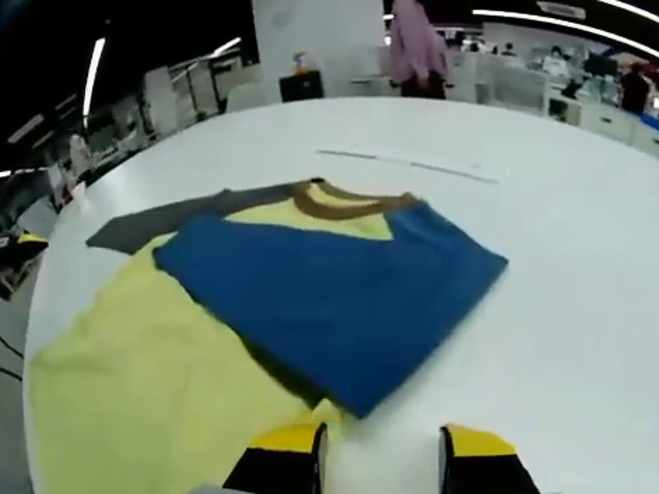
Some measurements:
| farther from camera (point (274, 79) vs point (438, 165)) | point (274, 79) |
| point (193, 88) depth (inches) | 173.3 |
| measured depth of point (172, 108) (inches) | 170.2 |
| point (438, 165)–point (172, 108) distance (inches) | 216.4 |
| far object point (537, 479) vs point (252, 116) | point (252, 116) |
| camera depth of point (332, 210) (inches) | 11.2 |
